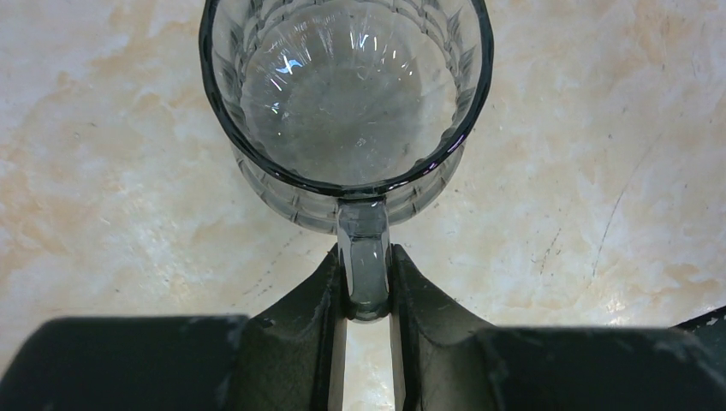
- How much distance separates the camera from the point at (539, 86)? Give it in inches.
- 8.3 inches
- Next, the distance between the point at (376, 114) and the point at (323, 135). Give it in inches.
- 1.1 inches
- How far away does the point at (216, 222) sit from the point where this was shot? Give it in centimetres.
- 19.7 centimetres
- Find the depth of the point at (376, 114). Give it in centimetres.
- 18.0 centimetres
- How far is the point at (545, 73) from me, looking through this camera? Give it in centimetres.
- 21.0 centimetres
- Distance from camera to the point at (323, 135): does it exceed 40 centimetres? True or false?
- false
